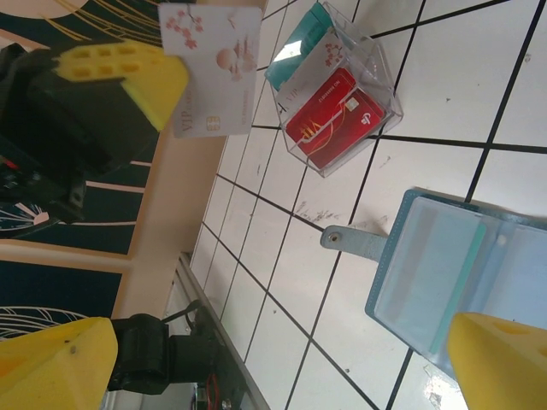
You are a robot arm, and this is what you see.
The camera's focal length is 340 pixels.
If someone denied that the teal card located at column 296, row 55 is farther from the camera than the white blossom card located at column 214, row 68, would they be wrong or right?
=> wrong
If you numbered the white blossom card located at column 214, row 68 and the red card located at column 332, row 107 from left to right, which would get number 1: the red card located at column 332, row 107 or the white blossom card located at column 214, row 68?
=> the white blossom card
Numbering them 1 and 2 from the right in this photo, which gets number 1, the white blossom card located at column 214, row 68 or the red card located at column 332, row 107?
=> the red card
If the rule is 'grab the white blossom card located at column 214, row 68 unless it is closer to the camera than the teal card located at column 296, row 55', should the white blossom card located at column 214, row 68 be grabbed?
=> no
